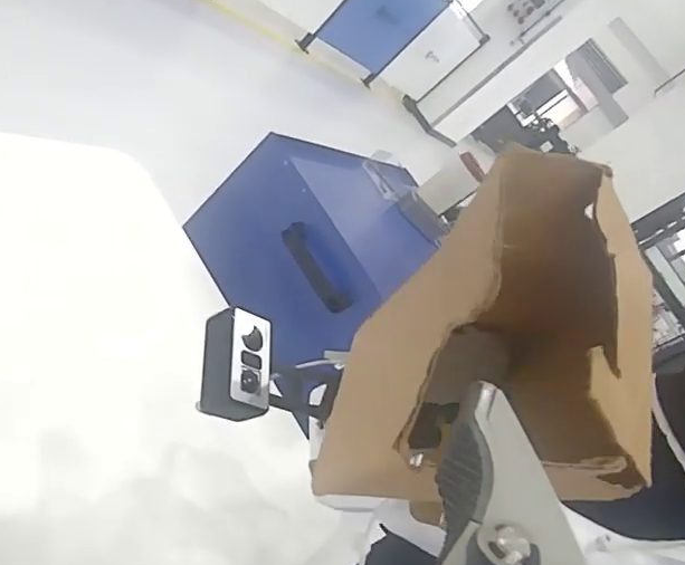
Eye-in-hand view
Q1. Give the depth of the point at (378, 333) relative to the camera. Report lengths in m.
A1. ~0.236 m

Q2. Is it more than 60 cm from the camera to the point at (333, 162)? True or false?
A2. True

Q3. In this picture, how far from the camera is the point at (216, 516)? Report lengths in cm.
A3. ~49.8 cm

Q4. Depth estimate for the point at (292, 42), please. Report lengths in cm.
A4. ~493.2 cm

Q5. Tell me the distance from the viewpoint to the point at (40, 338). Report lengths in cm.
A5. ~45.4 cm

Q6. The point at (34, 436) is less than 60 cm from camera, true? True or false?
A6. True

